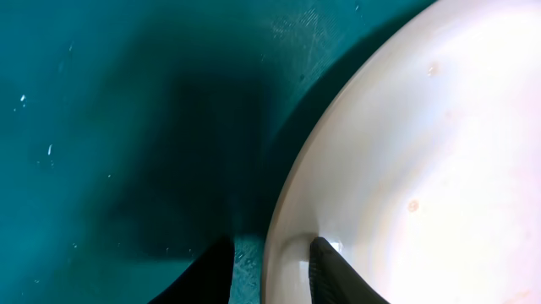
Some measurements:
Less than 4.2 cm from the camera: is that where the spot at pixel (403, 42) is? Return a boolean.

False

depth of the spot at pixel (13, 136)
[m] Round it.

Around 0.08 m

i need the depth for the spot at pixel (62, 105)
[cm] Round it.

Around 8 cm

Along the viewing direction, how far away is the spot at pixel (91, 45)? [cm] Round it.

Around 8 cm

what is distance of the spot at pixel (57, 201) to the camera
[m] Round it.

Around 0.09 m

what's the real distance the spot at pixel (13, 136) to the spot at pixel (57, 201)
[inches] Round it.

Around 1 in

